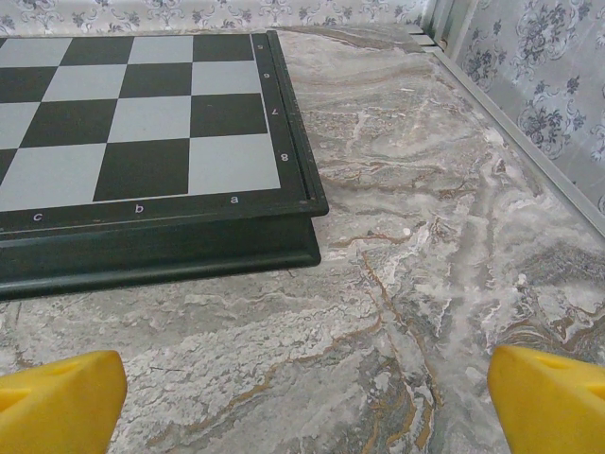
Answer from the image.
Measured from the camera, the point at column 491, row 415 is fifteen centimetres away.
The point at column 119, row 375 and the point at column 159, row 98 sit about sixteen centimetres from each other.
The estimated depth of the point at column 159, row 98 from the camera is twenty-one centimetres.
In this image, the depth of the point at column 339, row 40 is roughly thirty-six centimetres.
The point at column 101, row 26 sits thirty-seven centimetres from the camera.
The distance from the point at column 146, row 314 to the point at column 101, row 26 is thirty-five centimetres.
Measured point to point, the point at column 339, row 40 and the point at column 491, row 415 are thirty-four centimetres apart.
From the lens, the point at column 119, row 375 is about nine centimetres away.
